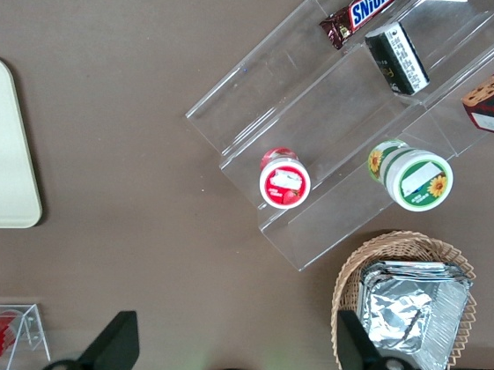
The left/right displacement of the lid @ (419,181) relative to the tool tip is 6 inches right.
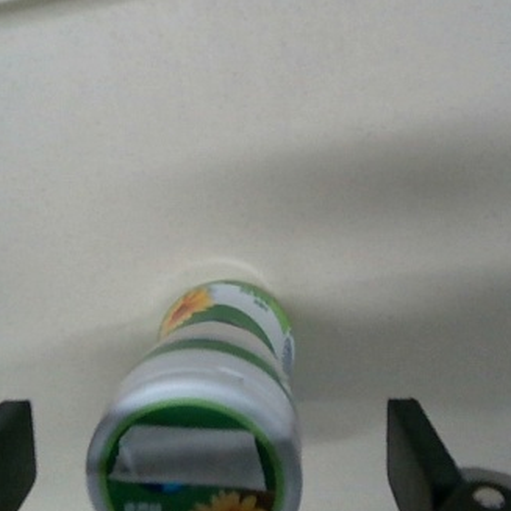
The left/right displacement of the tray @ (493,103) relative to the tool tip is 4 inches right.
